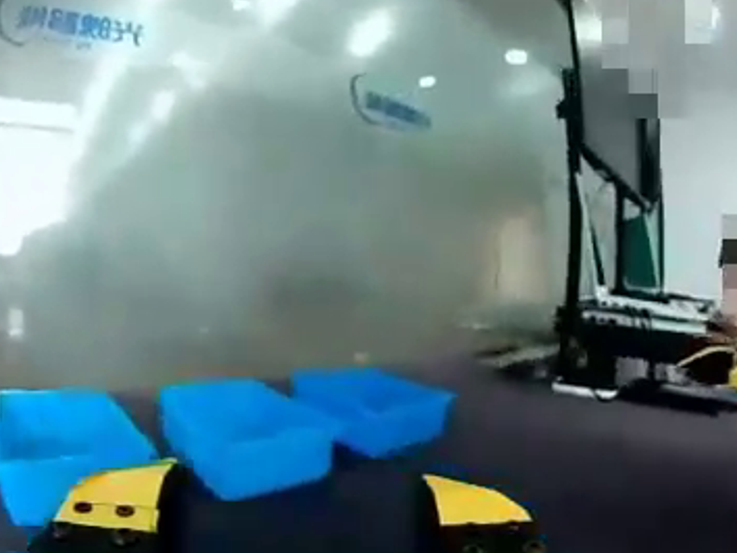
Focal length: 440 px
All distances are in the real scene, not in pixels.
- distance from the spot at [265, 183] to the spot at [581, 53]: 63 centimetres
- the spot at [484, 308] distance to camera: 115 centimetres
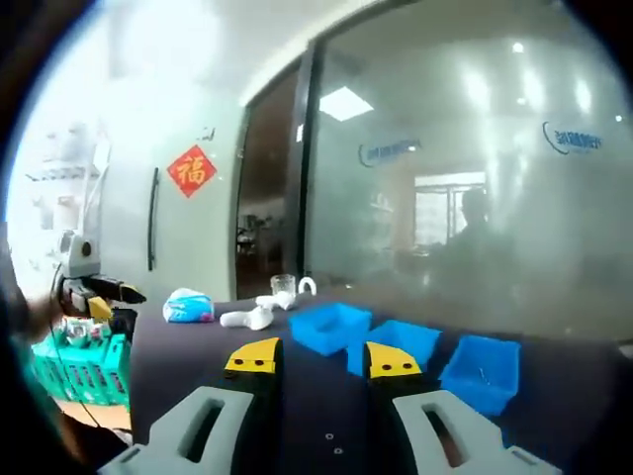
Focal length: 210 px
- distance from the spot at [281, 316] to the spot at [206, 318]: 21 centimetres
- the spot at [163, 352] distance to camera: 27 centimetres
